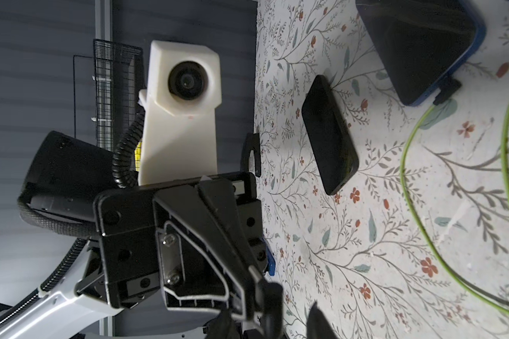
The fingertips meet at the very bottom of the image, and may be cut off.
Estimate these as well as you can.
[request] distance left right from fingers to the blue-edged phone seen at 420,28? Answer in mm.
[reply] right: 117 millimetres
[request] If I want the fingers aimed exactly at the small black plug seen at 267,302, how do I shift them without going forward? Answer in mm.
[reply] left: 3 millimetres; up: 9 millimetres
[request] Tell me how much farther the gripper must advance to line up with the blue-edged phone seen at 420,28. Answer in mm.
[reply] about 176 millimetres
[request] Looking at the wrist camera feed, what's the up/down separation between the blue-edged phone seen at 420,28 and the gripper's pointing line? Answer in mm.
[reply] up: 94 millimetres
